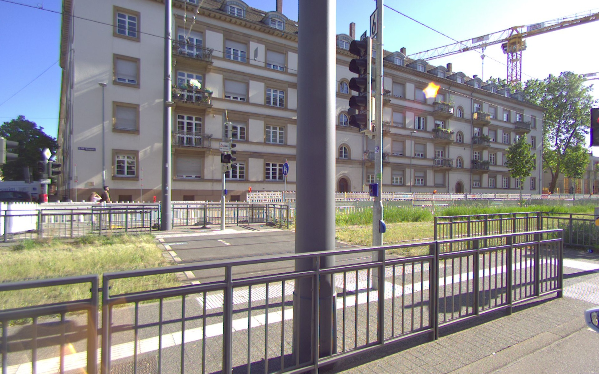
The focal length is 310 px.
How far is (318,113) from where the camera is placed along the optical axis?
2498 millimetres

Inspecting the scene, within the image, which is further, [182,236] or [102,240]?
[182,236]

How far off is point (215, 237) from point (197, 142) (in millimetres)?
16679

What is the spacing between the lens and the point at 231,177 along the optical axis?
25.2m

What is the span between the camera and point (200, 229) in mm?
11587

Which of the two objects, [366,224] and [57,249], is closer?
[57,249]

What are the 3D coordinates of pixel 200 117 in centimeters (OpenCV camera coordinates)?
(-792, -538, 2404)

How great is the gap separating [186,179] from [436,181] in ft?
97.2

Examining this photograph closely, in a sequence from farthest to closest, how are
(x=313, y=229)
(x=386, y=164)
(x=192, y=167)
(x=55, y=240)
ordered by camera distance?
(x=386, y=164), (x=192, y=167), (x=313, y=229), (x=55, y=240)

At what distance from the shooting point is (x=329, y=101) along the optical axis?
2546 mm

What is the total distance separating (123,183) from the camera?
70.1ft

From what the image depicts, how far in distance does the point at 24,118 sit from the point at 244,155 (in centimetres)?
4063

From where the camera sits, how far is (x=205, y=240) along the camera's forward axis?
903cm

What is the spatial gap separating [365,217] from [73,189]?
18.3 meters

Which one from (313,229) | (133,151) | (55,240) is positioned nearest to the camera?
(55,240)

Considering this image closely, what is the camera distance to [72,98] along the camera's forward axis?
19.9m

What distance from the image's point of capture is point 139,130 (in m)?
21.8

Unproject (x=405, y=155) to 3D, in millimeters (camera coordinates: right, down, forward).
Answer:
(11860, -3763, 35227)

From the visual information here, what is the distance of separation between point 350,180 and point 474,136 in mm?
22744

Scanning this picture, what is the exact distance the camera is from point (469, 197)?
2662 centimetres

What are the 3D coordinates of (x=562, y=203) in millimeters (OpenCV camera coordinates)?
(21497, 1126, 25299)

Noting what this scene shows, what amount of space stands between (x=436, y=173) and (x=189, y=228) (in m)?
34.1

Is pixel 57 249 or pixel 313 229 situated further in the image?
pixel 313 229
